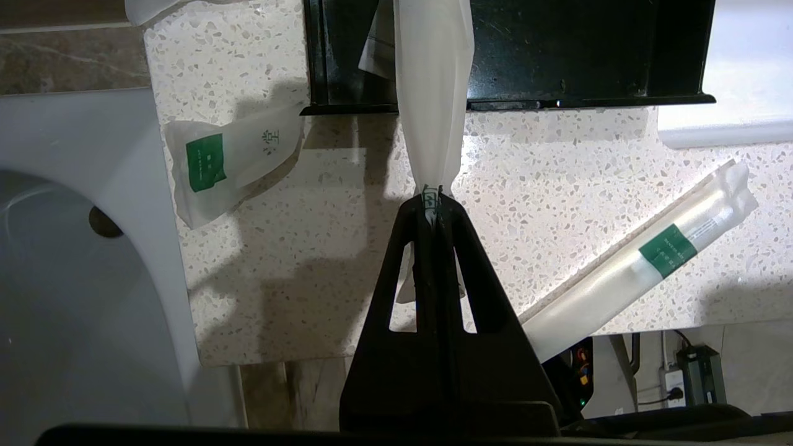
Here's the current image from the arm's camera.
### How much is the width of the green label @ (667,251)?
About 2.8 centimeters

